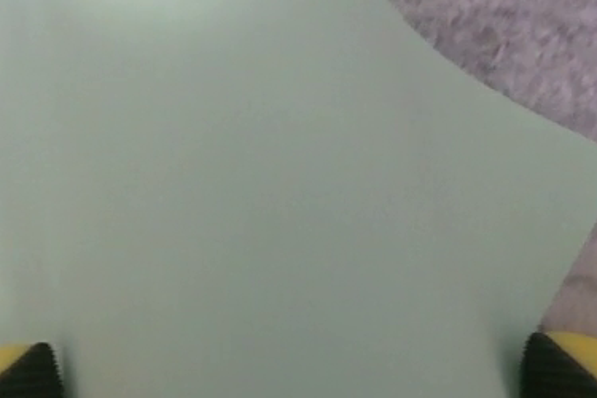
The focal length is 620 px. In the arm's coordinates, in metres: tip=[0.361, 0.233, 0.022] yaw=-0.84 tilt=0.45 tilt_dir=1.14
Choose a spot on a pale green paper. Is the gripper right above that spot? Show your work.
Pale green paper: at (112, 113)
Going straight down, the gripper lands at: (295, 355)
Gap right in the image ≈ -0.029 m
Gap up in the image ≈ 0.039 m
Image right, in the arm's axes = (cos(yaw), sin(yaw)) = (cos(-0.84), sin(-0.84)) = (0.667, -0.745)
Image up, in the arm's axes = (-sin(yaw), cos(yaw)) = (0.745, 0.667)
Move = gap right × image right + gap up × image up = -0.029 × (0.667, -0.745) + 0.039 × (0.745, 0.667) = (0.010, 0.048) m
New position = tip + move = (0.361, 0.233) + (0.010, 0.048) = (0.371, 0.281) m
Length of the move = √(0.010² + 0.048²) = 0.049 m
Lined up (within 0.02 m)? 0.049 ≥ 0.02, so no
